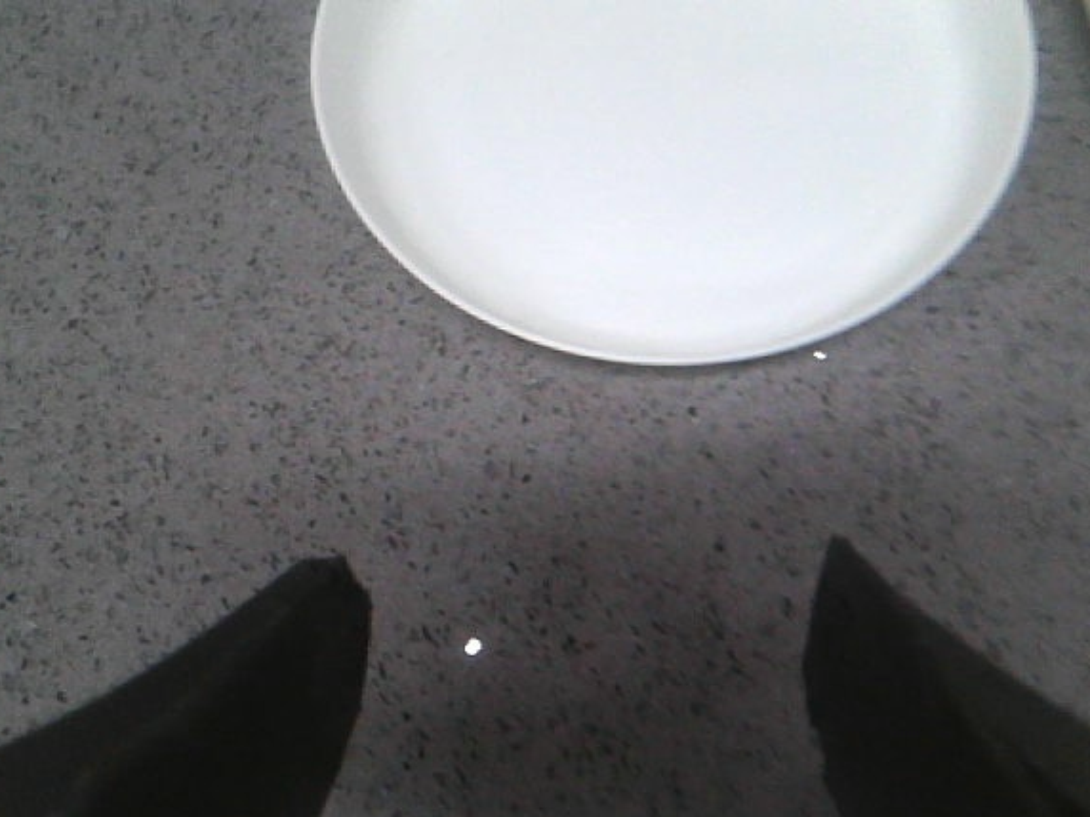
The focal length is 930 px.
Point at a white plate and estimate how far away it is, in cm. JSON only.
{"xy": [669, 172], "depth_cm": 25.2}
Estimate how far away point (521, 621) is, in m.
0.212
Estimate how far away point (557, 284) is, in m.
0.241
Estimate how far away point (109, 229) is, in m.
0.257
